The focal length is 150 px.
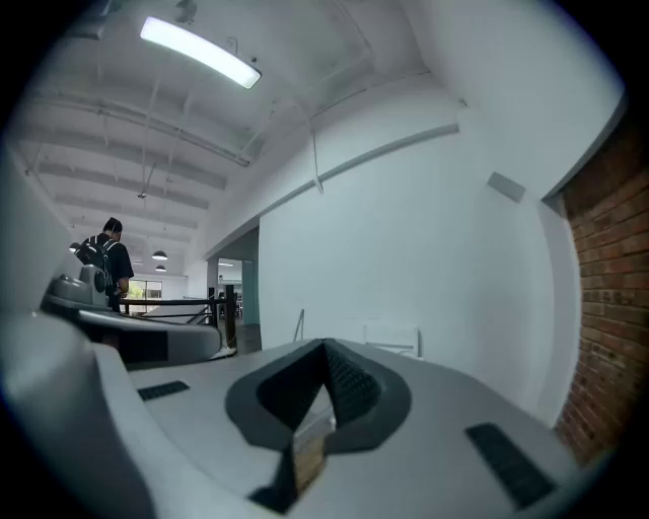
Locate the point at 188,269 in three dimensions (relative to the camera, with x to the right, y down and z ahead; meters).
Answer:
(-5.163, 0.332, 4.583)

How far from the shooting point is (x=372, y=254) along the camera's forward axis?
3.289ft

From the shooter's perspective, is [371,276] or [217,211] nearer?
[371,276]

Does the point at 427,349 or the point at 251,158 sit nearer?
the point at 427,349

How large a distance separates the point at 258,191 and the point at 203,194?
2454 mm

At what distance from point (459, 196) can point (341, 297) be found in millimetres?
1036

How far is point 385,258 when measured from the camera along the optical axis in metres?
0.95

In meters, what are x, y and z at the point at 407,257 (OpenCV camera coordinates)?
(0.492, -0.014, 0.873)

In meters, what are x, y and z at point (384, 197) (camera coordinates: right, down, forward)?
(0.408, -0.442, 0.990)

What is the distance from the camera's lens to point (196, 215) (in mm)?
3671

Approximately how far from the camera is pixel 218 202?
3021 mm

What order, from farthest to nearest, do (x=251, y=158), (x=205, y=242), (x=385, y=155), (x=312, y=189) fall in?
(x=205, y=242) → (x=251, y=158) → (x=312, y=189) → (x=385, y=155)

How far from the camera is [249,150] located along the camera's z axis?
1.98 metres

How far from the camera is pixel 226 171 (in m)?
2.57

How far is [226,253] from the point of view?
13.539 feet

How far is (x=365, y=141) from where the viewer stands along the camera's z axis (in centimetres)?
105.9

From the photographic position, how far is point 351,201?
113.7cm

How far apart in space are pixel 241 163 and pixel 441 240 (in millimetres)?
2879

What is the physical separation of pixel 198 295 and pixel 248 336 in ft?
7.72

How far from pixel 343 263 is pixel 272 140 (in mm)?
2242

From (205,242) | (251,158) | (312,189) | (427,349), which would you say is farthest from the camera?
(205,242)

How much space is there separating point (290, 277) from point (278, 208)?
826 mm

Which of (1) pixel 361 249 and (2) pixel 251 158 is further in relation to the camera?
(2) pixel 251 158
